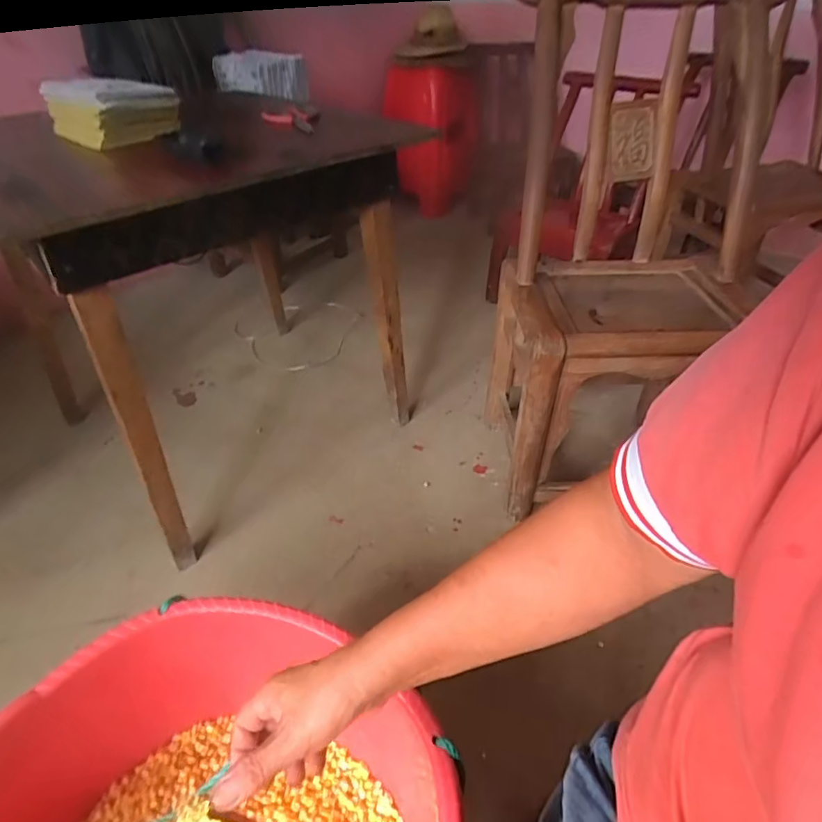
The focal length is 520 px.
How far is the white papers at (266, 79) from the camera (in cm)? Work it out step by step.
Edges: (213, 69), (308, 79)
Physical size ≈ 25.0 cm
Size in the image = √((308 − 213)² + (79 − 69)²) = 96 px
Depth = focal length × physical size ÷ size in the image = 520 × 25.0 ÷ 96 = 135.4 cm
